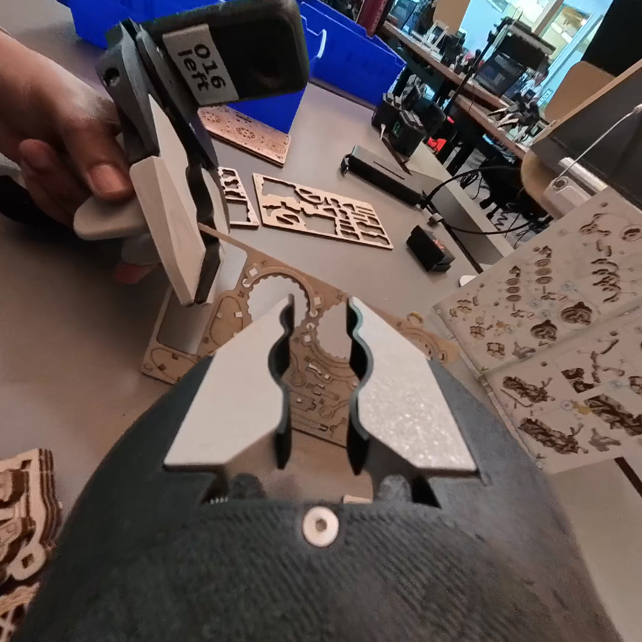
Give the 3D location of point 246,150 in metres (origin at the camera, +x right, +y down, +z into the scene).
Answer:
(-0.090, -0.207, 0.359)

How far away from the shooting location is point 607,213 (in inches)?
8.87

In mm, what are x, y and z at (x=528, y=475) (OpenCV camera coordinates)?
(44, 33, 61)

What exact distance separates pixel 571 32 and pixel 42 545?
8035 millimetres

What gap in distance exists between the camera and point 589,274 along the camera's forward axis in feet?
0.759

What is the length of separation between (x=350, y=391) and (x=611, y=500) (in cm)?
28.2

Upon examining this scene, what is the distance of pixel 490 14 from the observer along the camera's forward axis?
4.613 metres

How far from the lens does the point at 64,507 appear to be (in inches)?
4.85

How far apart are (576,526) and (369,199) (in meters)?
0.412

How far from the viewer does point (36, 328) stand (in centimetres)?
15.9

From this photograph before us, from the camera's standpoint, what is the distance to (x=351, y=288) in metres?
0.289

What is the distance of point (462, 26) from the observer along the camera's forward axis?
15.220 feet

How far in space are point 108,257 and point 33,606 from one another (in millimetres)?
208

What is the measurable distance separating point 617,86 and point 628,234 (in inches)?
6.48

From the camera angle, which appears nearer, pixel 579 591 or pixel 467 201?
pixel 579 591

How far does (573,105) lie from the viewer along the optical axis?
4.565ft

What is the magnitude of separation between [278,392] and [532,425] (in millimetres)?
264

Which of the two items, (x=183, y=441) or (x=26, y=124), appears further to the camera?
(x=26, y=124)

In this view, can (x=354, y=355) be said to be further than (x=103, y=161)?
No

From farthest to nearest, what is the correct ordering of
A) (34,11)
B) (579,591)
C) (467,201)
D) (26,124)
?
(467,201)
(34,11)
(26,124)
(579,591)

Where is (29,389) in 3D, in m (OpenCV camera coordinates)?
(-0.142, 0.033, 0.142)

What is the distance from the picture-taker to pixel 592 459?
21.8 cm

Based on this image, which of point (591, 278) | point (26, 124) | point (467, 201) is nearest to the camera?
point (26, 124)
